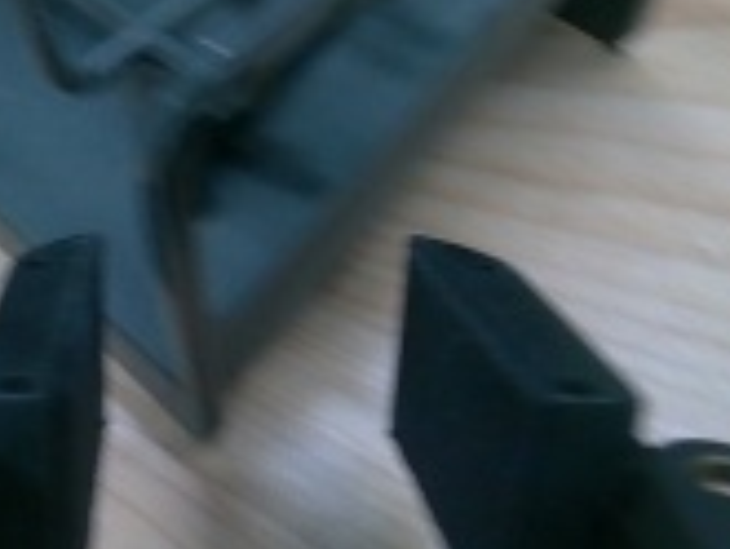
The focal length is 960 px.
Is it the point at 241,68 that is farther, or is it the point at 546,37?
the point at 546,37

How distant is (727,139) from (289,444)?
0.259 ft

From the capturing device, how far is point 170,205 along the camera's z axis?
0.08 m

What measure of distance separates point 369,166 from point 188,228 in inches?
1.46

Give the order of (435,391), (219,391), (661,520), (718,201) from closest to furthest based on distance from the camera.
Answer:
(661,520) → (435,391) → (219,391) → (718,201)

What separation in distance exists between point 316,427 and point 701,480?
60 millimetres

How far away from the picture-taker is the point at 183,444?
0.12 meters

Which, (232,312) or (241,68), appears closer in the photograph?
(241,68)

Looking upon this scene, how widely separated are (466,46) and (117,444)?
0.07 meters

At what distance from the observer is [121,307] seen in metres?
0.12

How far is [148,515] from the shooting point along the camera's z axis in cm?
11.9

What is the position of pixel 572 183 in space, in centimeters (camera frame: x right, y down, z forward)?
(2.9, -1.3, 14.8)

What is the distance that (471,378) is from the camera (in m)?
0.09

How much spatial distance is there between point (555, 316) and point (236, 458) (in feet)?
0.17

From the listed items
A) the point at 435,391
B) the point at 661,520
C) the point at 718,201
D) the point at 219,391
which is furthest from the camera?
the point at 718,201

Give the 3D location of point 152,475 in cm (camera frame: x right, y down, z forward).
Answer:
(-2.7, 2.6, 12.1)

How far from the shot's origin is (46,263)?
0.09 m

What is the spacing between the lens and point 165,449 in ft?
0.41

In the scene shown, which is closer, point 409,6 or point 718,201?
point 409,6

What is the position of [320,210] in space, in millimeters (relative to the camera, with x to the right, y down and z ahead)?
(-6, -8, 117)

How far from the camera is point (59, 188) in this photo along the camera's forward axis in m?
0.13

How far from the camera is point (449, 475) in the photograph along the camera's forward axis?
0.09 m
